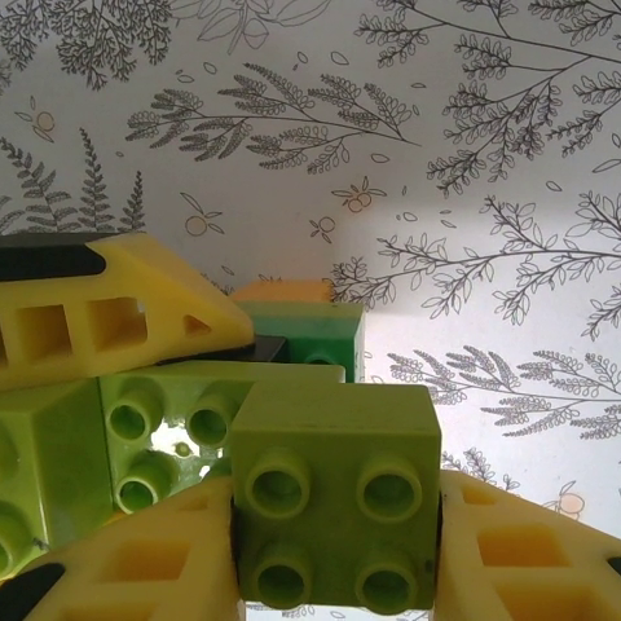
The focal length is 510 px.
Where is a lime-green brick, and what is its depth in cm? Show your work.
Position in the image: (337, 462)
Edge pixels: (234, 495), (438, 500)
Apparent size = sqrt((438 - 234)^2 + (500 - 495)^2) = 204 px
Real size: about 3.1 cm
Distance from the camera = focal length * real size / apparent size = 510 * 3.1 / 204 = 7.8 cm
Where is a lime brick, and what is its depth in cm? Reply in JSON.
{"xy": [170, 413], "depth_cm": 9.7}
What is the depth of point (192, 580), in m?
0.059
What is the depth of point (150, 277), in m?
0.099
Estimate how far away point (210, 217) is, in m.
0.197
